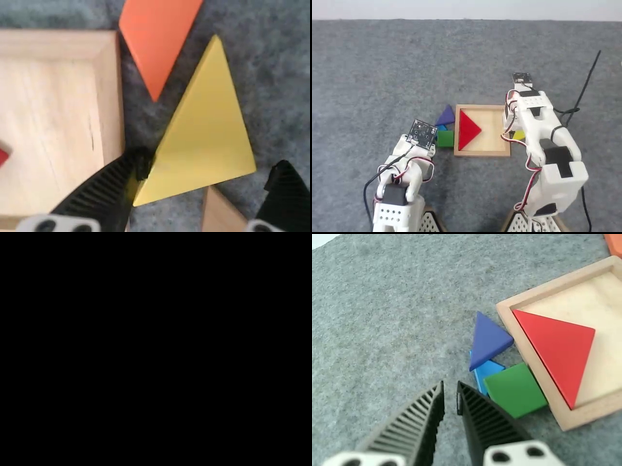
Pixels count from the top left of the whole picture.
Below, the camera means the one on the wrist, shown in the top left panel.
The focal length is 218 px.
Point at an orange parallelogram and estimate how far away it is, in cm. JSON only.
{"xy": [155, 34], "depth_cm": 8.9}
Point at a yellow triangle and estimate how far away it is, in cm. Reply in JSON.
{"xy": [203, 140], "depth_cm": 10.7}
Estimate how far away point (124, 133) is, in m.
0.112
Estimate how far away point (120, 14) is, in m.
0.091
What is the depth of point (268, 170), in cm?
12.0
